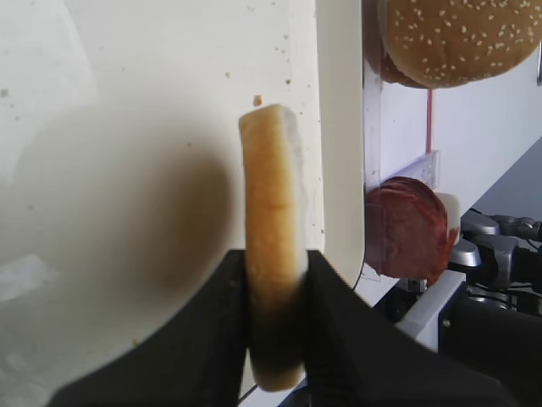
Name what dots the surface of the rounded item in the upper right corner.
Small pale seeds

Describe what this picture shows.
A blurry golden-brown, bread-like piece is near the dark gripper above a white surface with crumbs, with a seeded bun and a round red item to the right.

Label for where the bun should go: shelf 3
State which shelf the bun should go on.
The bun should go on shelf 3.

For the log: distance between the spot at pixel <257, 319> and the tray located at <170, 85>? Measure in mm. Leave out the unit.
100

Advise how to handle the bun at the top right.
Grip it gently by its sides so that it doesn't get squashed.

